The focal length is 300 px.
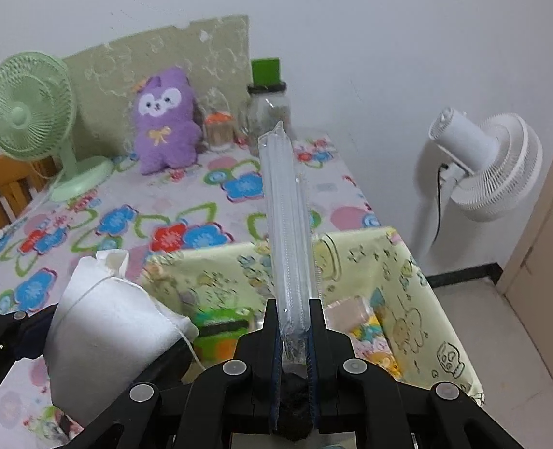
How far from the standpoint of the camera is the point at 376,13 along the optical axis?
1.686 feet

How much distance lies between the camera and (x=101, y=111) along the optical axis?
590 millimetres

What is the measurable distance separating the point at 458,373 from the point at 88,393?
18.4 cm

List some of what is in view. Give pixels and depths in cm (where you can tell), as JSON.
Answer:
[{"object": "white floor fan", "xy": [482, 163], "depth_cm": 54.3}, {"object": "long clear plastic packet", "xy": [286, 231]}, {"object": "yellow cartoon-print fabric bin", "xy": [371, 266], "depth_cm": 23.8}]

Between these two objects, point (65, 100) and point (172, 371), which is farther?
point (65, 100)

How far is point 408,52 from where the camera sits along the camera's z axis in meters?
0.569

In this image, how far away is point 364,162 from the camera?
0.745m

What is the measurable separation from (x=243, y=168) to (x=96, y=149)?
0.423 m

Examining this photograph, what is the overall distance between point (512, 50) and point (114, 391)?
3.333 feet

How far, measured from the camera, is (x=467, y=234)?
96.8cm

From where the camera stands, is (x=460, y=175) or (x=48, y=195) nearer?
(x=48, y=195)

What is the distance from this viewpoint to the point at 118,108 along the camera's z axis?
595 millimetres

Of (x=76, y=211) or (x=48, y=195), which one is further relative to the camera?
(x=48, y=195)

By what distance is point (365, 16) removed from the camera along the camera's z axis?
51.8 centimetres

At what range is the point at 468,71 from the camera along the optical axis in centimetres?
58.8

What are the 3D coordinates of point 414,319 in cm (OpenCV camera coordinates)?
(9.3, 6.4, 17.9)

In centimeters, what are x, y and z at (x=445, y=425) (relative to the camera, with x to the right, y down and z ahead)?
(3.9, 4.7, 4.9)

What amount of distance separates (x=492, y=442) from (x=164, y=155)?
0.589m
